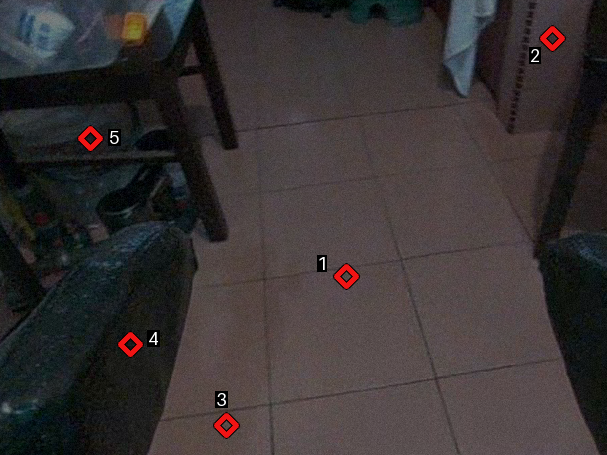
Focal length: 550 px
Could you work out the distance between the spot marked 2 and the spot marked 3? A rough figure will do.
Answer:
Approx. 40 in
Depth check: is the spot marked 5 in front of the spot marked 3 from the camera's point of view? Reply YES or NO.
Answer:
NO
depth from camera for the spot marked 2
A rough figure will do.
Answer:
Approx. 45 in
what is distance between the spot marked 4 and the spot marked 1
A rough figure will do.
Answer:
Approx. 38 in
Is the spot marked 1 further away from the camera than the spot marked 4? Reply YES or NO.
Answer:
YES
